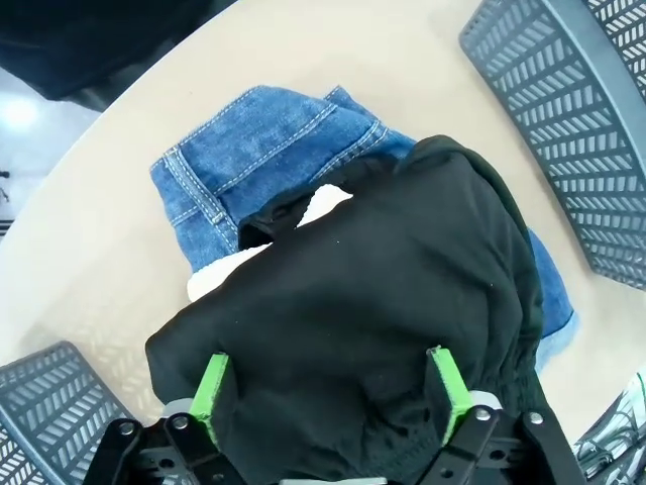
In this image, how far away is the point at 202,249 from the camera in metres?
0.239

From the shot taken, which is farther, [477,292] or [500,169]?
[500,169]

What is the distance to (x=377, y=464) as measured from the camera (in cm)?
15.3

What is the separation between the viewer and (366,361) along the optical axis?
13.3 cm

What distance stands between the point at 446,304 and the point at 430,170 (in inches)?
2.12

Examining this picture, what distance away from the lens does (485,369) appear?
15.3 centimetres

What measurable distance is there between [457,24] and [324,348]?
11.90 inches

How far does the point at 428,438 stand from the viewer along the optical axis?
0.153 metres

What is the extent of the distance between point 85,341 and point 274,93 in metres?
0.273

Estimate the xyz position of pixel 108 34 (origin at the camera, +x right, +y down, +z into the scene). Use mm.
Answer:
(-242, -237, 314)

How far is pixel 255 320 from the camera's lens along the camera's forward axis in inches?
5.02

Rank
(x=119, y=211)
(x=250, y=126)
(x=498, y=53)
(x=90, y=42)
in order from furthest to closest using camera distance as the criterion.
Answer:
(x=90, y=42) > (x=119, y=211) > (x=498, y=53) > (x=250, y=126)

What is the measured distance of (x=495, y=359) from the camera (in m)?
0.152

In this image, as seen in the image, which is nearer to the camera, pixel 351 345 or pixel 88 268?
pixel 351 345

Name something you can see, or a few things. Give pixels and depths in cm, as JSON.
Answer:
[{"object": "black fabric", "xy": [384, 293], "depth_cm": 13.3}]

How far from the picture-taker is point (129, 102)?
0.877ft

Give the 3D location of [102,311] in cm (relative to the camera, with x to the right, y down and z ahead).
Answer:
(-19.5, 5.9, 28.0)

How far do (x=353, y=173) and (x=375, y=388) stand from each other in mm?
128
